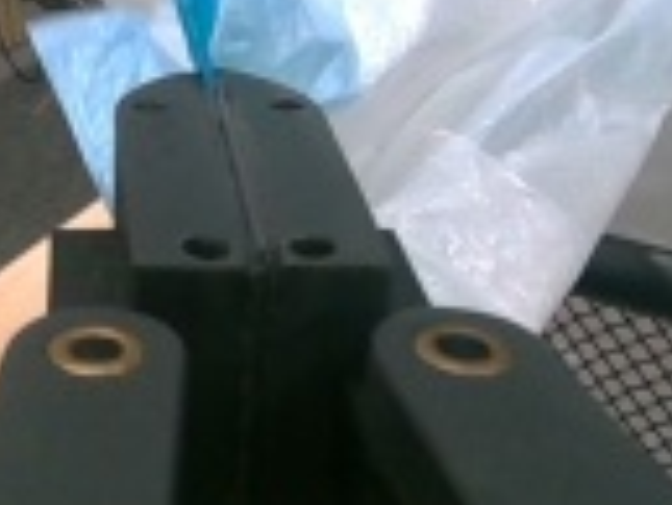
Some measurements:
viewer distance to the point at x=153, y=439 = 6.5 cm
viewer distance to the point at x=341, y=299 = 8.4 cm
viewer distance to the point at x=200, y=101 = 12.2 cm
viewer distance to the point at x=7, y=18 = 179.3 cm
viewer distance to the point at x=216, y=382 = 8.5 cm
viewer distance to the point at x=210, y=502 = 8.9 cm
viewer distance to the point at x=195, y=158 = 10.1 cm
